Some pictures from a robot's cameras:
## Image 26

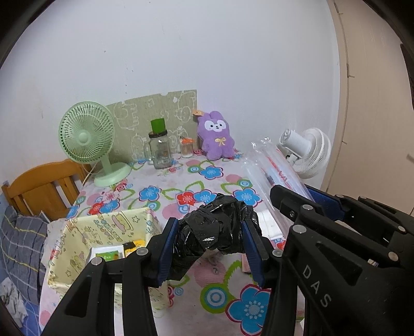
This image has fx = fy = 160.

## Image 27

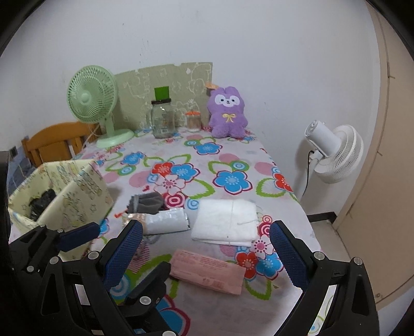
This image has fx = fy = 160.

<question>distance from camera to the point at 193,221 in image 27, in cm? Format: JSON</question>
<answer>{"answer_cm": 24.2}</answer>
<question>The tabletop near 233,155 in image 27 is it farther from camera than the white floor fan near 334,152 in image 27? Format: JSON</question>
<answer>{"answer": false}</answer>
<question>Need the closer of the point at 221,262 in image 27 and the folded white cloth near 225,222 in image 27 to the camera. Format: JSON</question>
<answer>{"answer": "point at 221,262 in image 27"}</answer>
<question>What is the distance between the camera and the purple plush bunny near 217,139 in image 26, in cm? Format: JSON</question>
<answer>{"answer_cm": 61.8}</answer>
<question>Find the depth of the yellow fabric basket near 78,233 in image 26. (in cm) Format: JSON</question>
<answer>{"answer_cm": 23.9}</answer>
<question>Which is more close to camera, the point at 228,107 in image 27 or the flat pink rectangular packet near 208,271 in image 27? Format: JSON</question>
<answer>{"answer": "flat pink rectangular packet near 208,271 in image 27"}</answer>
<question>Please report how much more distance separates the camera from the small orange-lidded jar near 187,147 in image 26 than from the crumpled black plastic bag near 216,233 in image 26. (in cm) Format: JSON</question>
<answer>{"answer_cm": 55.5}</answer>
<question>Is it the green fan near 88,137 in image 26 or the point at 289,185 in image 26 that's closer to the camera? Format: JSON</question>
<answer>{"answer": "point at 289,185 in image 26"}</answer>
